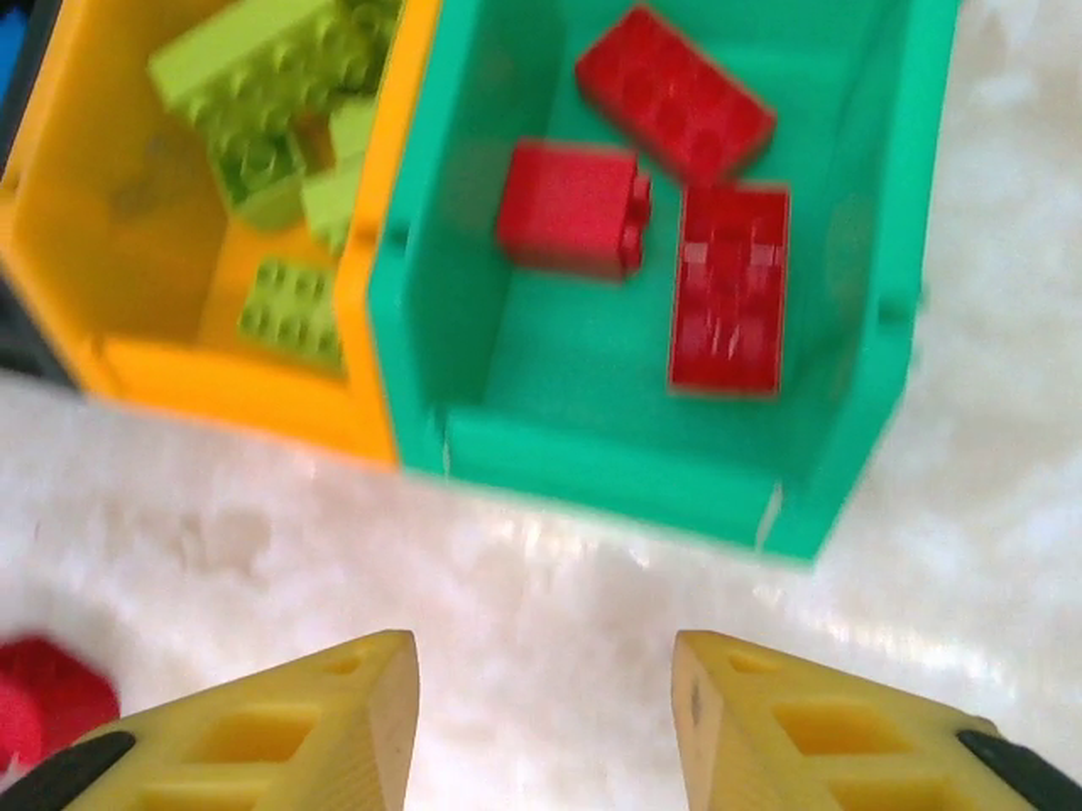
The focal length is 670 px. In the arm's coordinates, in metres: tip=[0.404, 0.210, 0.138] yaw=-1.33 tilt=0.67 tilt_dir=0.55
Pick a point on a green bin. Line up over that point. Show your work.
Green bin: pixel (626, 473)
Going straight down, the gripper lands at: (632, 593)
Gap right in the picture ≈ 0.003 m
Gap up in the picture ≈ 0.034 m
Picture right, in the arm's axes = (cos(yaw), sin(yaw)) = (cos(-1.33), sin(-1.33)) = (0.238, -0.971)
Picture up, in the arm's axes = (-sin(yaw), cos(yaw)) = (0.971, 0.238)
Move = gap right × picture right + gap up × picture up = 0.003 × (0.238, -0.971) + 0.034 × (0.971, 0.238) = (0.034, 0.005) m
Target = tip + move = (0.404, 0.210) + (0.034, 0.005) = (0.438, 0.215) m
Distance to move = √(0.034² + 0.005²) = 0.034 m
Already lined up (within 0.02 m)? 0.034 ≥ 0.02, so no
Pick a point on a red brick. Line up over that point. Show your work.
Red brick: pixel (43, 702)
Going straight down, the gripper lands at: (632, 593)
Gap right in the picture ≈ -0.193 m
Gap up in the picture ≈ -0.037 m
Picture right, in the arm's axes = (cos(yaw), sin(yaw)) = (cos(-1.33), sin(-1.33)) = (0.238, -0.971)
Picture up, in the arm's axes = (-sin(yaw), cos(yaw)) = (0.971, 0.238)
Move = gap right × picture right + gap up × picture up = -0.193 × (0.238, -0.971) + (-0.037) × (0.971, 0.238) = (-0.082, 0.179) m
Target = tip + move = (0.404, 0.210) + (-0.082, 0.179) = (0.322, 0.389) m
Distance to move = √((-0.082)² + 0.179²) = 0.197 m
Already lined up (within 0.02 m)? 0.197 ≥ 0.02, so no
